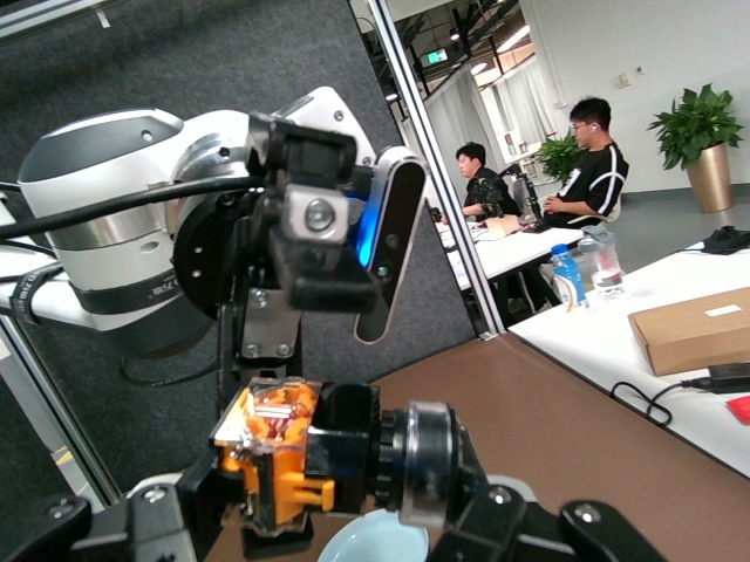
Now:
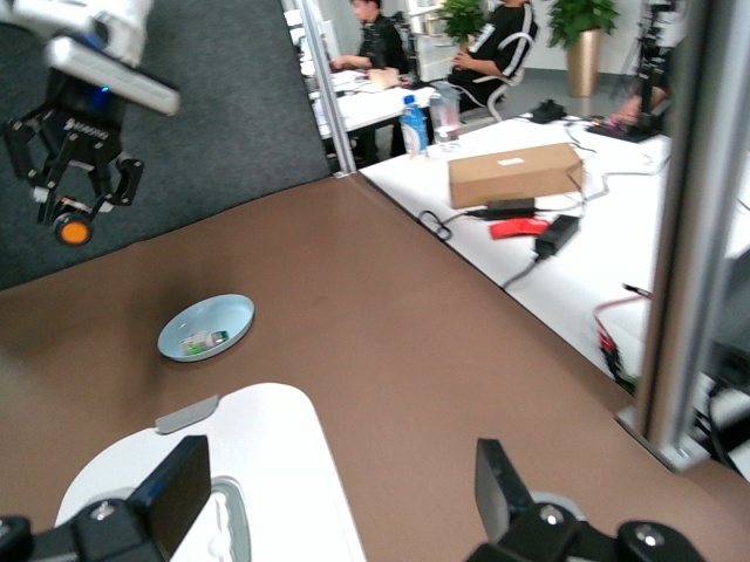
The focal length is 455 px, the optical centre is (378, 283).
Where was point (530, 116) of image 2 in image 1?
[701, 247]
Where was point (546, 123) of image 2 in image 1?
[732, 253]
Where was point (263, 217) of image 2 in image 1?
[410, 392]
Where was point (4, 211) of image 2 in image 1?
[160, 400]
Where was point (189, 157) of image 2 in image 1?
[330, 332]
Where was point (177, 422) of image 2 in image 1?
out of view
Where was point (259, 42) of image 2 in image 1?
hidden
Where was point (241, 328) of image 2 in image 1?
out of view
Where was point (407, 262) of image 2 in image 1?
[623, 463]
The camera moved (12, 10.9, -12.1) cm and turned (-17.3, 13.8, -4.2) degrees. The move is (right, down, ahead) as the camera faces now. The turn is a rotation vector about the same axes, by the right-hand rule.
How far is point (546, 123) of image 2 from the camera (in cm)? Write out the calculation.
Match in image 1: (732, 253)
Lens distortion: small
Without the rotation = (732, 253) rotated by (17.3, -13.8, 4.2) degrees = (600, 143)
Shift in x = 600 - 546 = 54 px
Pixels from centre = 600 - 378 = 222 px
Depth = (focal length * move right - pixels from centre * move ahead) / shift = (455 * 12 - 222 * (-12.1)) / 54 = (5460 - (-2686.2)) / 54 = 8146.2 / 54 = 150.9 cm
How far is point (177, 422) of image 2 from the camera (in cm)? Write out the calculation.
Match in image 1: out of view, so can't triangulate
Depth ~ 44.8 cm
